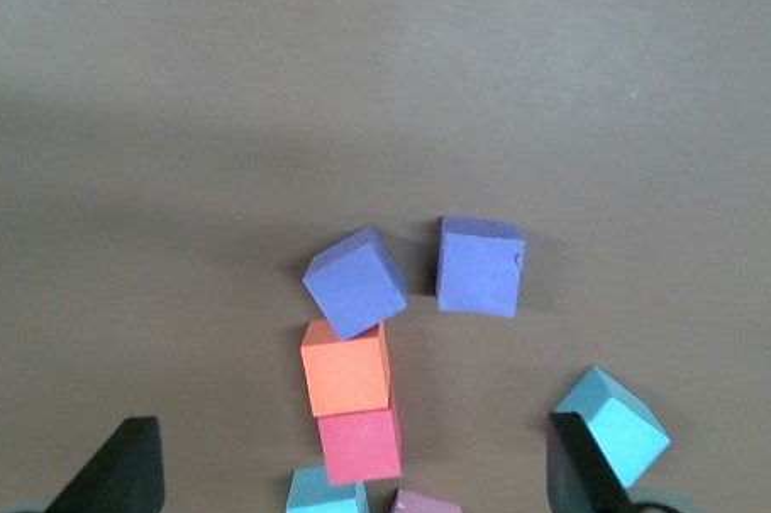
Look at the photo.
**The purple block at (480, 273) is fixed in place; which horizontal direction should the orange block at (348, 375) be shifted to reach it?**
Right

**As the frame is displayed, does the orange block at (348, 375) sit down or up from the purple block at (480, 273)?**
Down

